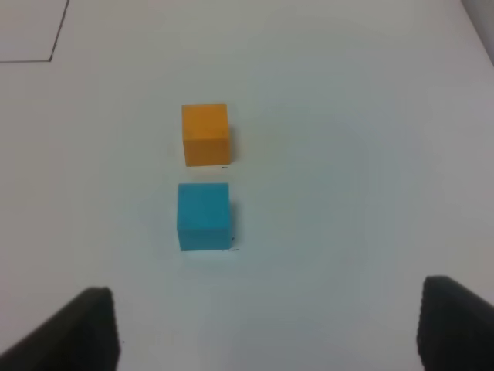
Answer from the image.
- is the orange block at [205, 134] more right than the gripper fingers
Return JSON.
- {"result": false}
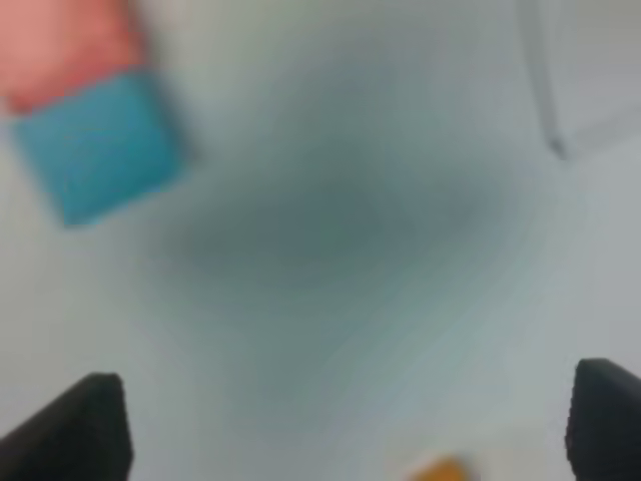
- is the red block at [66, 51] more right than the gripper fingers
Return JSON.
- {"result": false}
